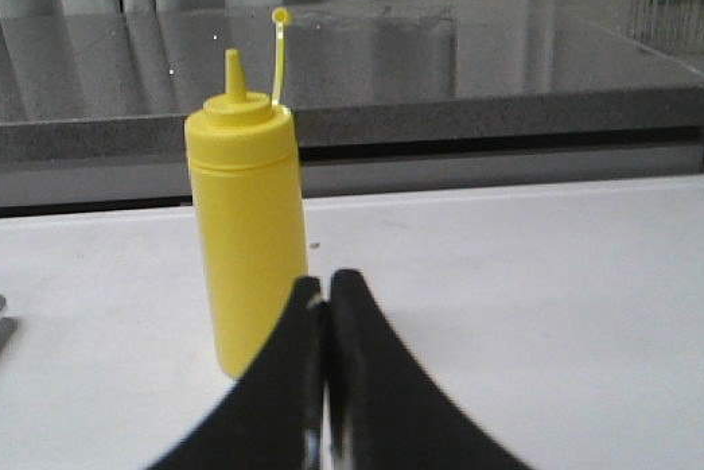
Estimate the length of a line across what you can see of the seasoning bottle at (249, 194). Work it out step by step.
Real span ≈ 6.0 cm
Edges: (193, 199), (301, 191)
Span in the image = sqrt((301 - 193)^2 + (199 - 191)^2) = 108 px
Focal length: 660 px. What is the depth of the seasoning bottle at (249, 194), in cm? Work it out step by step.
Distance from the camera = focal length * real span / span in the image = 660 * 6.0 / 108 = 36.7 cm
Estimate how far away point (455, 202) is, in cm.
61.2
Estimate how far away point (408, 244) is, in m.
0.55
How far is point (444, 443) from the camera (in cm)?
6.6
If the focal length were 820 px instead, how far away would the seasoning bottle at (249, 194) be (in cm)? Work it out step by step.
Distance from the camera = focal length * real span / span in the image = 820 * 6.0 / 108 = 45.6 cm
